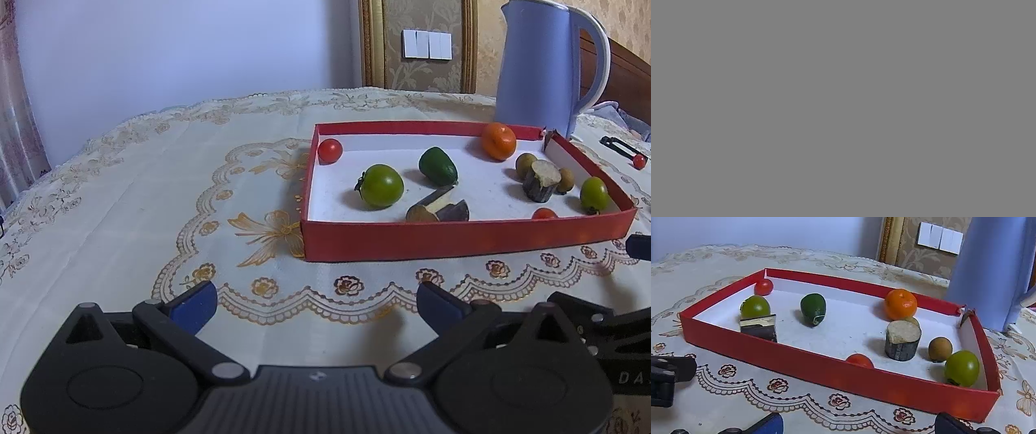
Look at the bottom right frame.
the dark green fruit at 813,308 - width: 3.0 cm.
